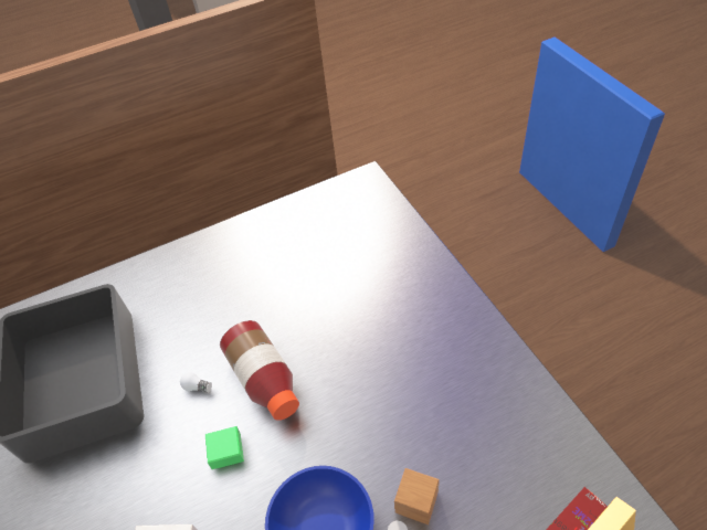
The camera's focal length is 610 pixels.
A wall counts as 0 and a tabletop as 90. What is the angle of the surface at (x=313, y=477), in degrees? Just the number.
30

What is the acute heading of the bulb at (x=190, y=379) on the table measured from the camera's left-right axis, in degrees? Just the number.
18

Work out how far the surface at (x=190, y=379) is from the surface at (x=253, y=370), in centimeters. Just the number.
8.2

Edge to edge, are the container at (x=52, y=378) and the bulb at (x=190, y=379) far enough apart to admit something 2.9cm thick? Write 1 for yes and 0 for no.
1

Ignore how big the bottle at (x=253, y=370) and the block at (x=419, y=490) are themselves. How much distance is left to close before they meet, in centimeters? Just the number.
12.7

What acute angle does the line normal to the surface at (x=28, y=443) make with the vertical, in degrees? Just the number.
90

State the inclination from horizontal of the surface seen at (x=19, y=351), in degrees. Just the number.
89

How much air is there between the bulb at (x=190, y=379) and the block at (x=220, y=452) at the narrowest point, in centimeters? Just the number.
5.2

